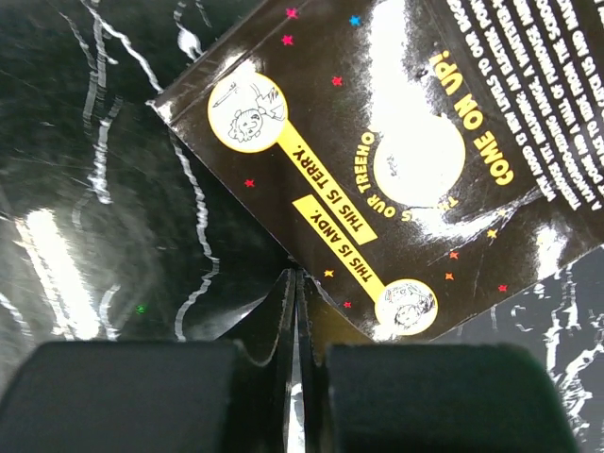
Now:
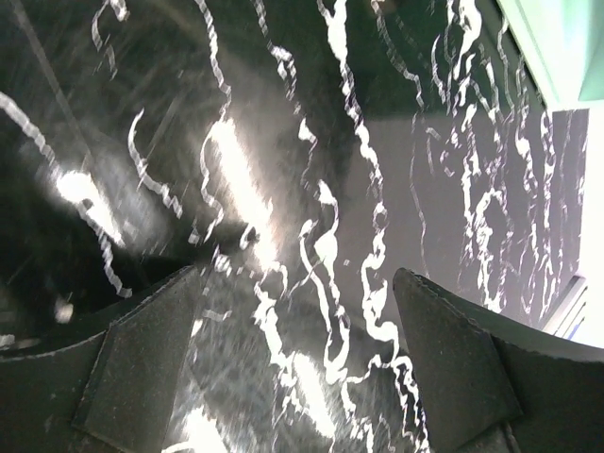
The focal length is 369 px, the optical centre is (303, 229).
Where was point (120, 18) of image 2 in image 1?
[101, 204]
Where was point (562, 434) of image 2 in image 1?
on the gripper
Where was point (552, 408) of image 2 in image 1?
on the gripper
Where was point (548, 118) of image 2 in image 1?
out of view
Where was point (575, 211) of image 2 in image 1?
out of view
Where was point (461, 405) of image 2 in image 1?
on the gripper
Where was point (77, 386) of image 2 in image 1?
on the gripper
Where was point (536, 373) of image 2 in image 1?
on the gripper
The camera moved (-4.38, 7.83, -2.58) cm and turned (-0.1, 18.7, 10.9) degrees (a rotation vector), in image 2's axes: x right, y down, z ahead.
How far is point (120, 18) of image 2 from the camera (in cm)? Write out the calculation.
Match in image 1: (101, 204)
Lens distortion: small
With the camera's turn undone = (101, 204) rotated by (0.1, -18.7, -10.9) degrees = (-99, 260)
Parallax in y = 260 - 18 = 242 px
Pixels from centre = 260 - 229 = 31 px
Depth = (focal length · move down - pixels from centre · move ahead) / parallax = (369 · 7.83 - 31 · (-2.58)) / 242 = (2889.27 - (-79.98)) / 242 = 2969.25 / 242 = 12.3 cm
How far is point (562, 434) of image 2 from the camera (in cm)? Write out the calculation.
Match in image 1: it moves with the camera, so can't triangulate
Estimated depth ≈ 6.1 cm
